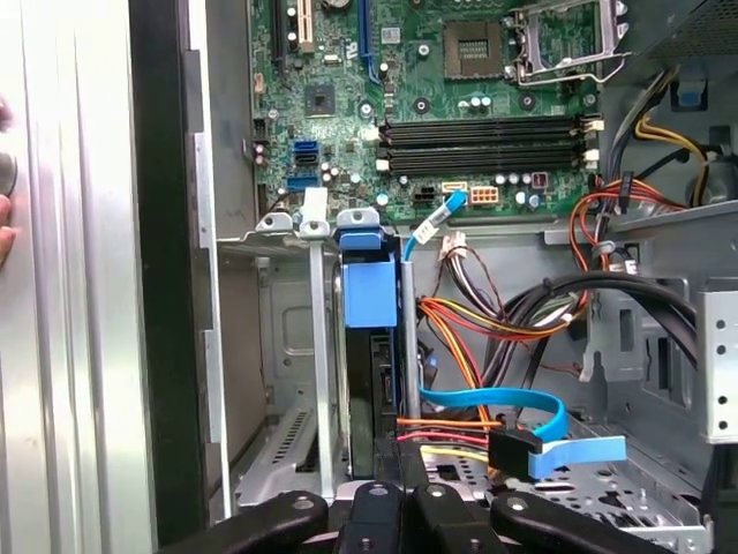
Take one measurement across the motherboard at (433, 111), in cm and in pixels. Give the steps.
Real size ≈ 24.3 cm
Opposite edges: (254, 111), (596, 111)
Apparent size = 596 - 254 = 342 px
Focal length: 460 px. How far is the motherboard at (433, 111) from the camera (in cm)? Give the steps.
Depth = focal length × real size / apparent size = 460 × 24.3 / 342 = 32.7 cm
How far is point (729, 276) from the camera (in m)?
0.209
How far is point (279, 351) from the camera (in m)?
0.342
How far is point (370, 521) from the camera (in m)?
0.097
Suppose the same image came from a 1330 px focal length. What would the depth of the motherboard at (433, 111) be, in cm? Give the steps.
Depth = focal length × real size / apparent size = 1330 × 24.3 / 342 = 94.5 cm
